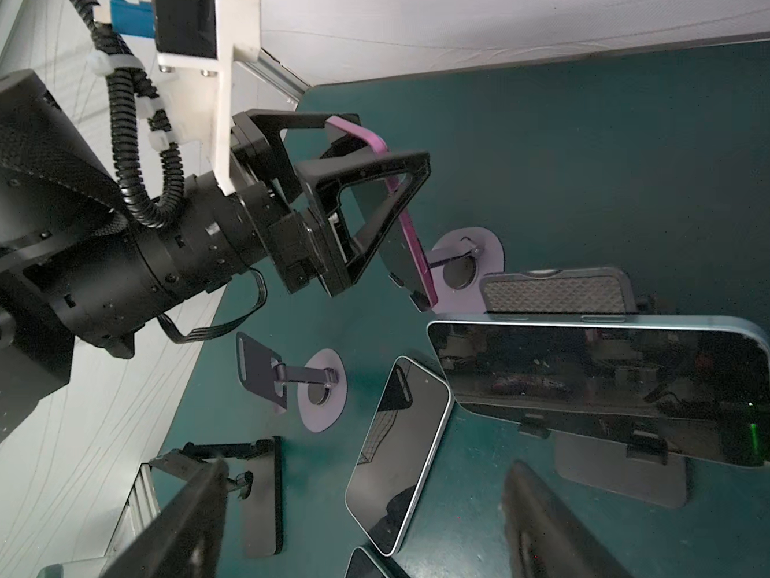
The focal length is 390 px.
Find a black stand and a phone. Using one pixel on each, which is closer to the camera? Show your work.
Black stand: pixel (268, 468), depth ≈ 46.6 cm
Phone: pixel (414, 405), depth ≈ 35.0 cm
Compare the depths: 35.0 < 46.6
Closer: phone
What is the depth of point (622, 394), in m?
0.180
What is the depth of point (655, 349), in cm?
16.0
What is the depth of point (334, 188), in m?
0.184
